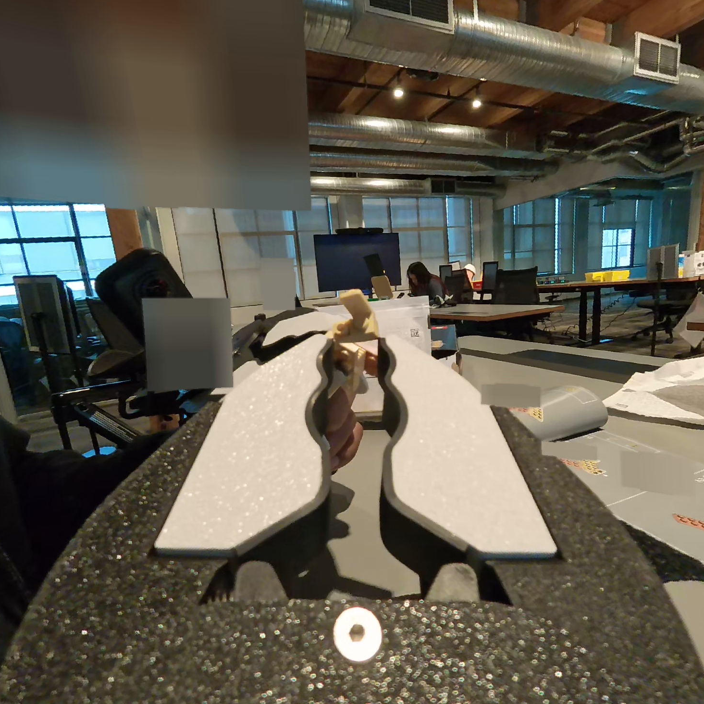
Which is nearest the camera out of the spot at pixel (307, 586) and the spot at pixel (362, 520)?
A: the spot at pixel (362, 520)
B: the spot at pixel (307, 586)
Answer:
B
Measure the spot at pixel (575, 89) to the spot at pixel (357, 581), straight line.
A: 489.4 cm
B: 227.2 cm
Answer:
A
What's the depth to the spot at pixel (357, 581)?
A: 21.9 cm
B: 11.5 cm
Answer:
A
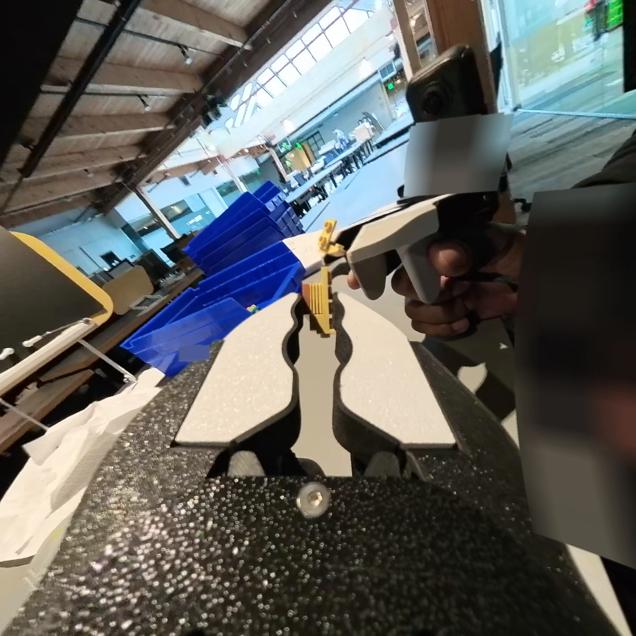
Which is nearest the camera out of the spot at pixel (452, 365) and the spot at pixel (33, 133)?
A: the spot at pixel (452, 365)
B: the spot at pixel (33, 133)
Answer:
A
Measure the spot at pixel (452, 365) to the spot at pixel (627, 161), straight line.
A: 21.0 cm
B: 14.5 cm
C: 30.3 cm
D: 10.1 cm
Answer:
A
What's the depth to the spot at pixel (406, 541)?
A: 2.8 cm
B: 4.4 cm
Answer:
B
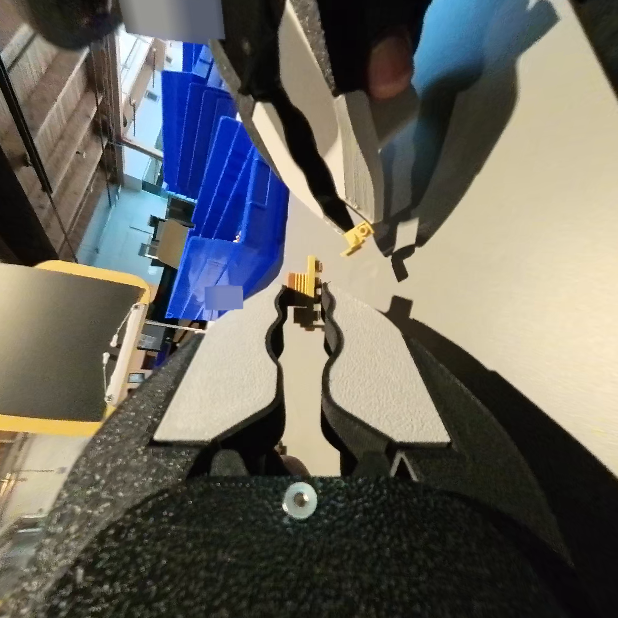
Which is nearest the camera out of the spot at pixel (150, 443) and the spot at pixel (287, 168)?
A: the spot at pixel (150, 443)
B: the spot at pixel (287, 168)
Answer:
A
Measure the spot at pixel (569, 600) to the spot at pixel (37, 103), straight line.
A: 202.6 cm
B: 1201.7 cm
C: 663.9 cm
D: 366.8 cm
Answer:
C
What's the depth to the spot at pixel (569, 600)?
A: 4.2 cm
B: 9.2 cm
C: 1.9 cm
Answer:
A
